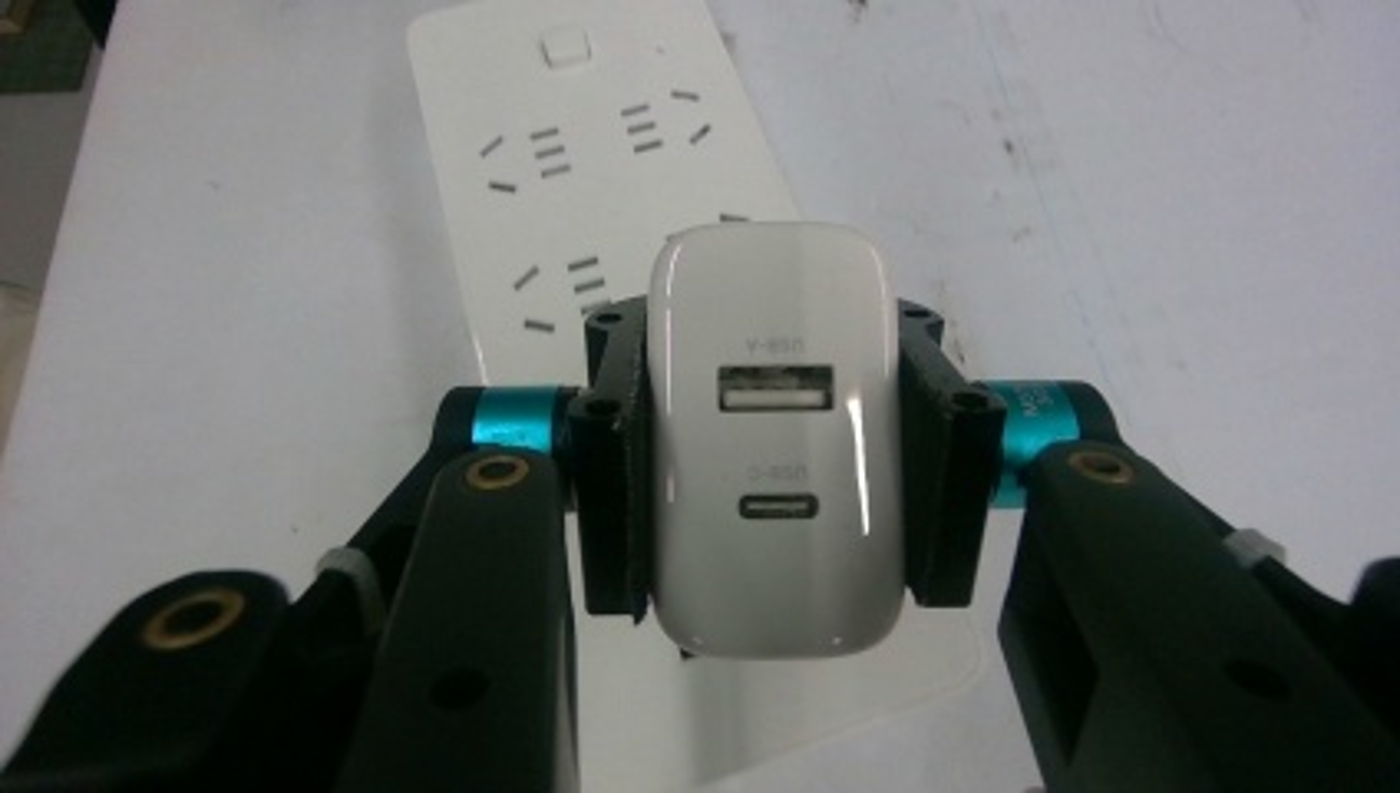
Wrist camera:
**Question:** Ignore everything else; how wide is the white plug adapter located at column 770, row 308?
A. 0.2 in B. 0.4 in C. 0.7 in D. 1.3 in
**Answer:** D

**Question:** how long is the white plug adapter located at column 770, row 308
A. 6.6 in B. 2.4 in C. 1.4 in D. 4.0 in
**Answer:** B

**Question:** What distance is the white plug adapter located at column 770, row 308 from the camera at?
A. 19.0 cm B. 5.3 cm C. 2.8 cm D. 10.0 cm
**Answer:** D

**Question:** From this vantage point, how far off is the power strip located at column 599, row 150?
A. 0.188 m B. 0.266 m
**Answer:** A

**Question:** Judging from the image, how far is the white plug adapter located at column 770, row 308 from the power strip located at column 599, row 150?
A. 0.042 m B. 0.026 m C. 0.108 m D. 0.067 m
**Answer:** C

